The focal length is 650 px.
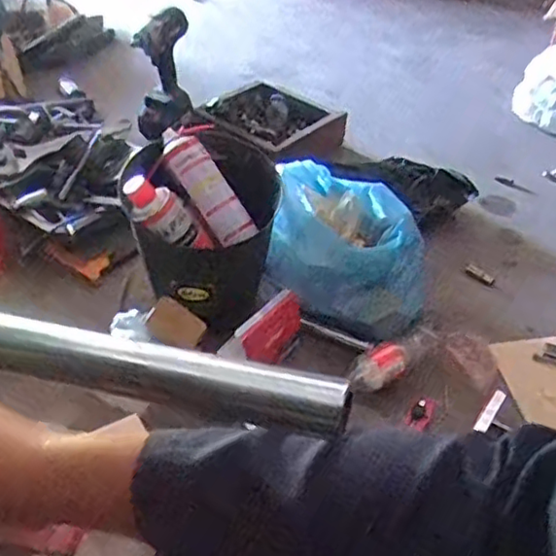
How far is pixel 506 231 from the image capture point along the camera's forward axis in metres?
1.253

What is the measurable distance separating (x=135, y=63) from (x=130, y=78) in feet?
0.103

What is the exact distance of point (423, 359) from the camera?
3.237ft

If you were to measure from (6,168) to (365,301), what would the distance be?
698mm

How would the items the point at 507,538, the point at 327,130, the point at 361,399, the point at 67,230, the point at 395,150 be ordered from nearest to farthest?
the point at 507,538, the point at 361,399, the point at 67,230, the point at 327,130, the point at 395,150

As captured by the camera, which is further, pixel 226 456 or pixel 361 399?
pixel 361 399

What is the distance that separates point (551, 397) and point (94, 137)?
928 mm

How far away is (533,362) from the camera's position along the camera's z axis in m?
1.010

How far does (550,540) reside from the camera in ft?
0.935

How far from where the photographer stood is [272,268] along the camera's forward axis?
1036 millimetres

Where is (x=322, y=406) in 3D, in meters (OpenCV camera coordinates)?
(0.018, 0.052, 0.258)

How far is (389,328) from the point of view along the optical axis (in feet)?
3.362

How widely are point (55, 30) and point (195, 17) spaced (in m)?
0.489

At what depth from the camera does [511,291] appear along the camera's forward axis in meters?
1.193

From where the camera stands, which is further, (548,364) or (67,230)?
(67,230)

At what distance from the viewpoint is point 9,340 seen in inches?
11.77

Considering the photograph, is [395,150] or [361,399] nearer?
[361,399]

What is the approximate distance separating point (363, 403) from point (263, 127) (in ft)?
2.476

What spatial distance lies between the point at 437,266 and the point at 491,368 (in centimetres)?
23.9

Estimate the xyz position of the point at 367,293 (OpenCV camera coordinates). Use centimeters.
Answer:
(13.9, 2.4, 99.4)

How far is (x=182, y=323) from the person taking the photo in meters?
0.972

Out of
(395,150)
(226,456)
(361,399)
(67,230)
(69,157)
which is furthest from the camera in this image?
(395,150)

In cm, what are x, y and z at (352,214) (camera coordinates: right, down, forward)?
(12.2, -10.3, 106.2)
